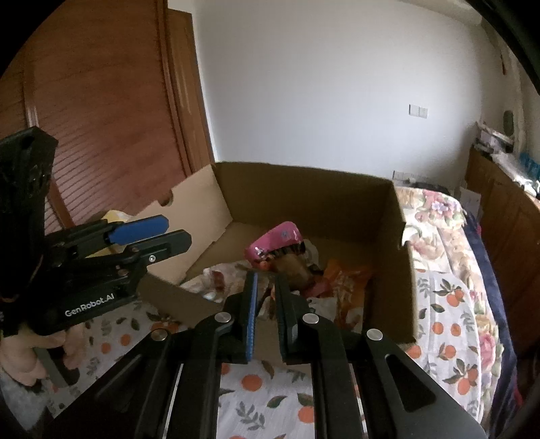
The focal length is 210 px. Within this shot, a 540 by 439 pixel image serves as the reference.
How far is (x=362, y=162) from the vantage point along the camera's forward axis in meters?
1.618

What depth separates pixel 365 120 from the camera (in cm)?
139.6

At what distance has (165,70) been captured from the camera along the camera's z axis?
723mm

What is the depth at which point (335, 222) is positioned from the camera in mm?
316

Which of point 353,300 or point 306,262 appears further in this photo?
point 306,262

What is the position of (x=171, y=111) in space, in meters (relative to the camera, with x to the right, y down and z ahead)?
(-0.462, -0.561, 0.850)

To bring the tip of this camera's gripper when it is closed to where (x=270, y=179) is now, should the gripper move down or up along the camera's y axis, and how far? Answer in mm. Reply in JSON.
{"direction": "up", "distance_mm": 108}

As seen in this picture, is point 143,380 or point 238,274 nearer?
point 143,380

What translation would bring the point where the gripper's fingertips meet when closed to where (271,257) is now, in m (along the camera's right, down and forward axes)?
(0.008, 0.008, 0.144)

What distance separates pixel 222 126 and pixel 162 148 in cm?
120.9

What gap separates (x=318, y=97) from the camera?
56.49 inches

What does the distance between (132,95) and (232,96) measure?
127.1cm

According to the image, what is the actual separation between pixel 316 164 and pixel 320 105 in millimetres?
548

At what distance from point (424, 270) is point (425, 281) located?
0.075 ft

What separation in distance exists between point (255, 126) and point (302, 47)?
87.5cm

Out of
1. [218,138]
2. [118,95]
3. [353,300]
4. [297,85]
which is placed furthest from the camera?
[218,138]

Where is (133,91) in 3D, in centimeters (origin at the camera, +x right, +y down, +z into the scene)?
(-55.8, -56.5, 61.8)

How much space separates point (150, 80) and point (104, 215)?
2.154 ft

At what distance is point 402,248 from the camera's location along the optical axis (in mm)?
156

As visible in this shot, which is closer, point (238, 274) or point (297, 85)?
point (238, 274)

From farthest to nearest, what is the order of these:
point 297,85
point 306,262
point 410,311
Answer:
point 297,85, point 306,262, point 410,311

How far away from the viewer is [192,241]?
32.2 centimetres

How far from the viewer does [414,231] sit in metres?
0.691

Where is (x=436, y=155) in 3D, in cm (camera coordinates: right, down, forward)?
(148.7, -58.9, 126.0)

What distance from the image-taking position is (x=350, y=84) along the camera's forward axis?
1.265 m

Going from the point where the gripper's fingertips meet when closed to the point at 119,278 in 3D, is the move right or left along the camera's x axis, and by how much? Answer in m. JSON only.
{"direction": "left", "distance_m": 0.078}

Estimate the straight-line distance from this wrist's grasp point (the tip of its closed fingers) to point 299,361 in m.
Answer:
0.067
